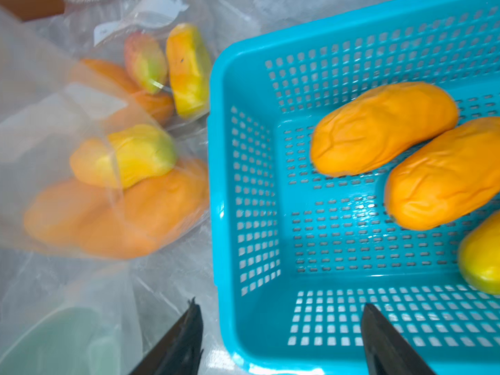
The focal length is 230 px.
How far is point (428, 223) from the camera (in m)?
0.210
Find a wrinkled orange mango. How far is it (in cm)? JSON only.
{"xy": [396, 116], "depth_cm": 22.5}
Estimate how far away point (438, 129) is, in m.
0.236
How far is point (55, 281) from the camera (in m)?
0.356
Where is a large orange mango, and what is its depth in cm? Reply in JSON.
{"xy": [460, 169], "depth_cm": 20.2}
